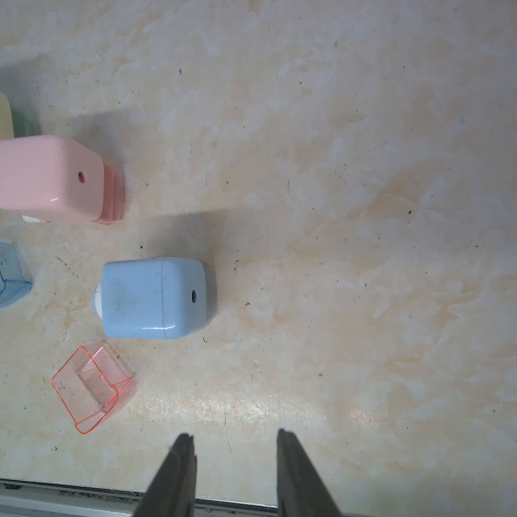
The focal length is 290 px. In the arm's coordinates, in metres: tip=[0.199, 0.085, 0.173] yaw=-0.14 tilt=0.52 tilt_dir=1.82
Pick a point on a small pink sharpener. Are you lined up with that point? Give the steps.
Small pink sharpener: pixel (55, 182)
Going straight down, the gripper lands at: (279, 339)
Offset right in the picture: about -0.159 m
Offset up in the picture: about 0.116 m
Picture right, in the arm's axes = (cos(yaw), sin(yaw)) = (cos(-0.14), sin(-0.14)) = (0.990, -0.140)
Picture up, in the arm's axes = (-sin(yaw), cos(yaw)) = (0.140, 0.990)
Move = offset right * picture right + offset up * picture up = -0.159 * (0.990, -0.140) + 0.116 * (0.140, 0.990) = (-0.141, 0.137) m
New position = tip + move = (0.199, 0.085) + (-0.141, 0.137) = (0.058, 0.222) m
Distance to move = sqrt((-0.141)^2 + 0.137^2) = 0.197 m
Lined up (within 0.02 m)? 0.197 >= 0.02, so no
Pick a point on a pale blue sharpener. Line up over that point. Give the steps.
Pale blue sharpener: pixel (150, 295)
Going straight down, the gripper lands at: (279, 339)
Offset right in the picture: about -0.081 m
Offset up in the picture: about 0.039 m
Picture right, in the arm's axes = (cos(yaw), sin(yaw)) = (cos(-0.14), sin(-0.14)) = (0.990, -0.140)
Picture up, in the arm's axes = (-sin(yaw), cos(yaw)) = (0.140, 0.990)
Move = offset right * picture right + offset up * picture up = -0.081 * (0.990, -0.140) + 0.039 * (0.140, 0.990) = (-0.075, 0.050) m
New position = tip + move = (0.199, 0.085) + (-0.075, 0.050) = (0.124, 0.135) m
Distance to move = sqrt((-0.075)^2 + 0.050^2) = 0.090 m
Lined up before the move (within 0.02 m)? 0.090 >= 0.02, so no
